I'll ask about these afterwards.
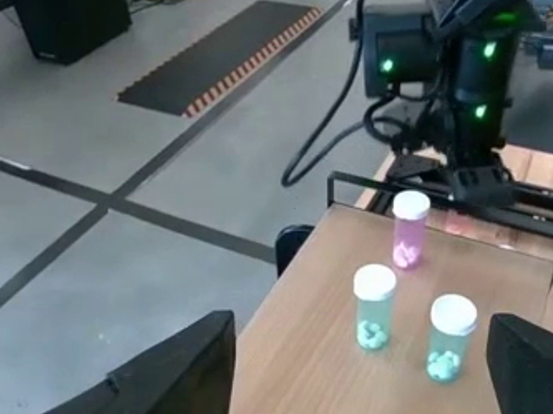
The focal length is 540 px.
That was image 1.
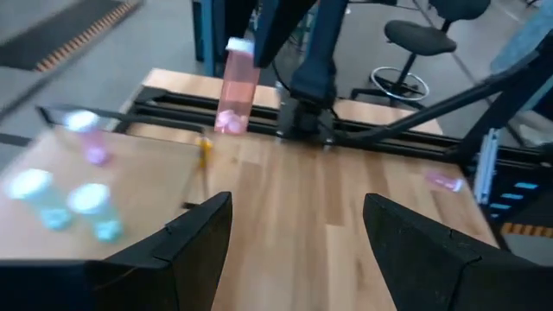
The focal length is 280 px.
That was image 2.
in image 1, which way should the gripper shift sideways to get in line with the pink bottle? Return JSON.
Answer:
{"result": "right"}
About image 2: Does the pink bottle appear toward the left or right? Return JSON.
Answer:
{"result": "left"}
